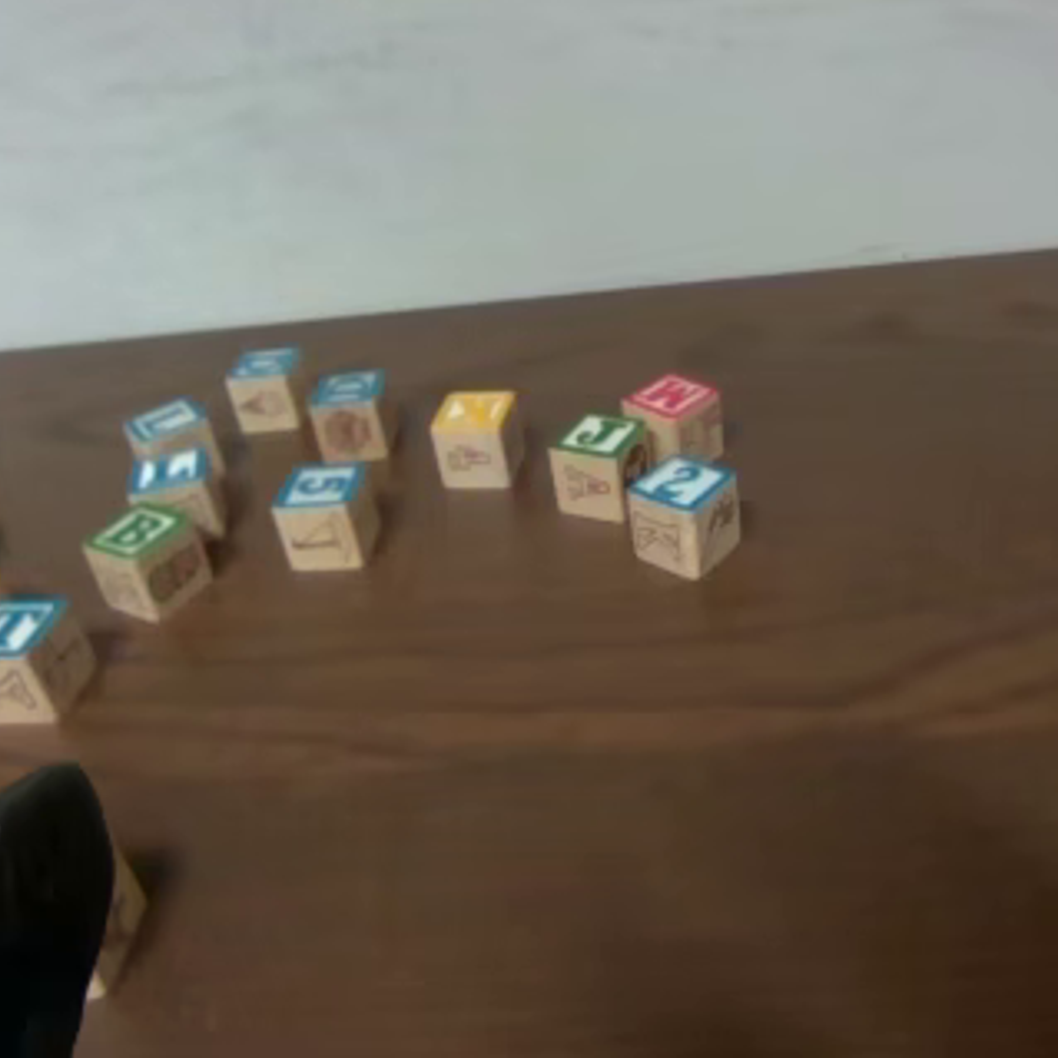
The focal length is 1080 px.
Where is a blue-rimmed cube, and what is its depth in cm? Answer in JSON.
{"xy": [323, 499], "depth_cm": 40.3}
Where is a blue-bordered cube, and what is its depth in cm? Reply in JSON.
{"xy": [263, 379], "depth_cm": 50.3}
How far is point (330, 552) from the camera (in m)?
0.41
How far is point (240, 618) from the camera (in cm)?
39.7
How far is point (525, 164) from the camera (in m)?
0.59
